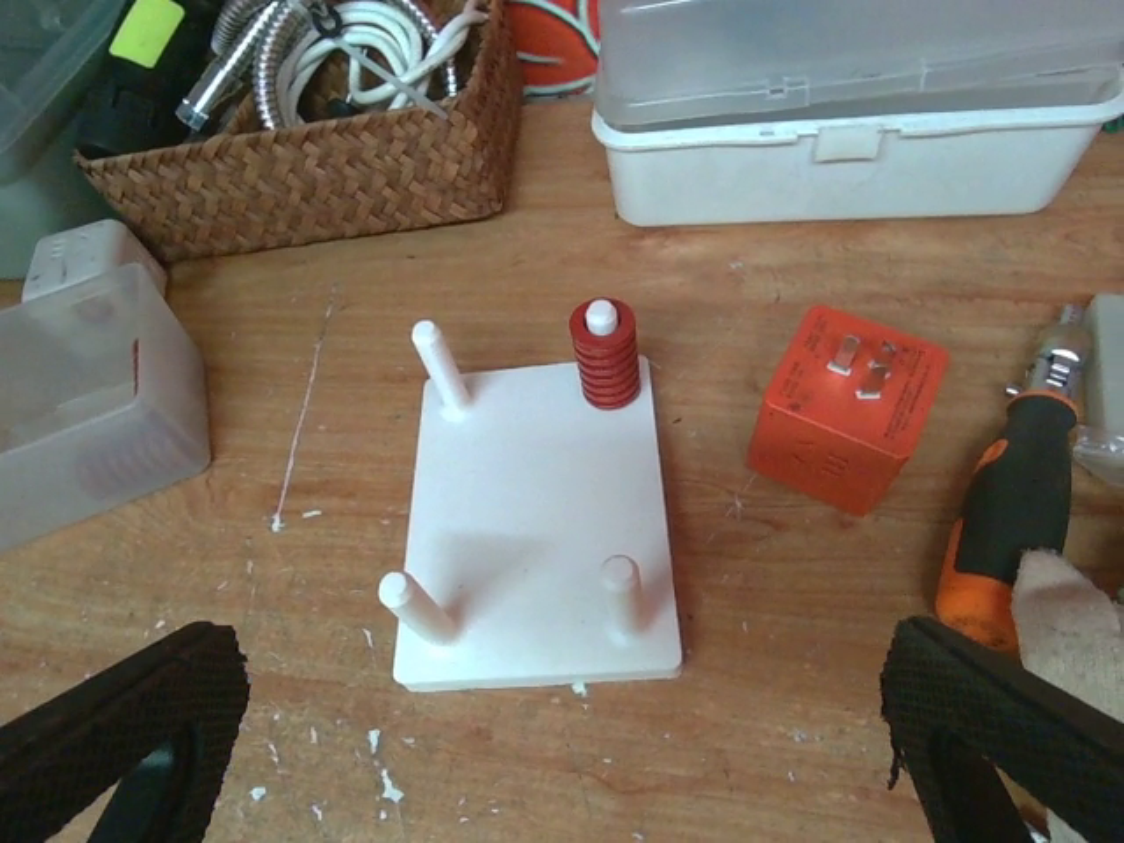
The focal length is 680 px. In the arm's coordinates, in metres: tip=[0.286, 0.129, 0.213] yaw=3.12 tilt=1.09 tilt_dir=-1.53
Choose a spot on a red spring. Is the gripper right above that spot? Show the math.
Red spring: pixel (606, 359)
Going straight down, the gripper lands at: (637, 808)
Offset right in the picture ≈ -0.001 m
Offset up in the picture ≈ 0.170 m
Picture right, in the arm's axes = (cos(yaw), sin(yaw)) = (cos(3.12), sin(3.12)) = (-1.000, 0.022)
Picture up, in the arm's axes = (-sin(yaw), cos(yaw)) = (-0.022, -1.000)
Move = offset right × picture right + offset up × picture up = -0.001 × (-1.000, 0.022) + 0.170 × (-0.022, -1.000) = (-0.003, -0.170) m
Target = tip + move = (0.286, 0.129) + (-0.003, -0.170) = (0.283, -0.041) m
Length of the move = √((-0.003)² + (-0.170)²) = 0.170 m
Lined up (within 0.02 m)? 0.170 ≥ 0.02, so no
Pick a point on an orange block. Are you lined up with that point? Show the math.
Orange block: pixel (856, 381)
Going straight down, the gripper lands at: (637, 808)
Offset right in the picture ≈ 0.101 m
Offset up in the picture ≈ 0.145 m
Picture right, in the arm's axes = (cos(yaw), sin(yaw)) = (cos(3.12), sin(3.12)) = (-1.000, 0.022)
Picture up, in the arm's axes = (-sin(yaw), cos(yaw)) = (-0.022, -1.000)
Move = offset right × picture right + offset up × picture up = 0.101 × (-1.000, 0.022) + 0.145 × (-0.022, -1.000) = (-0.104, -0.143) m
Target = tip + move = (0.286, 0.129) + (-0.104, -0.143) = (0.182, -0.014) m
Length of the move = √((-0.104)² + (-0.143)²) = 0.177 m
Lined up (within 0.02 m)? 0.177 ≥ 0.02, so no
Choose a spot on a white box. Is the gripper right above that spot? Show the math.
White box: pixel (1001, 148)
Going straight down, the gripper lands at: (637, 808)
Offset right in the picture ≈ 0.211 m
Offset up in the picture ≈ 0.292 m
Picture right, in the arm's axes = (cos(yaw), sin(yaw)) = (cos(3.12), sin(3.12)) = (-1.000, 0.022)
Picture up, in the arm's axes = (-sin(yaw), cos(yaw)) = (-0.022, -1.000)
Move = offset right × picture right + offset up × picture up = 0.211 × (-1.000, 0.022) + 0.292 × (-0.022, -1.000) = (-0.217, -0.287) m
Target = tip + move = (0.286, 0.129) + (-0.217, -0.287) = (0.069, -0.158) m
Length of the move = √((-0.217)² + (-0.287)²) = 0.360 m
Lined up (within 0.02 m)? 0.360 ≥ 0.02, so no
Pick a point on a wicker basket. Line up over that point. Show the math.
Wicker basket: pixel (252, 188)
Going straight down, the gripper lands at: (637, 808)
Offset right in the picture ≈ -0.216 m
Offset up in the picture ≈ 0.332 m
Picture right, in the arm's axes = (cos(yaw), sin(yaw)) = (cos(3.12), sin(3.12)) = (-1.000, 0.022)
Picture up, in the arm's axes = (-sin(yaw), cos(yaw)) = (-0.022, -1.000)
Move = offset right × picture right + offset up × picture up = -0.216 × (-1.000, 0.022) + 0.332 × (-0.022, -1.000) = (0.209, -0.337) m
Target = tip + move = (0.286, 0.129) + (0.209, -0.337) = (0.495, -0.208) m
Length of the move = √(0.209² + (-0.337)²) = 0.397 m
Lined up before moving (within 0.02 m)? 0.397 ≥ 0.02, so no
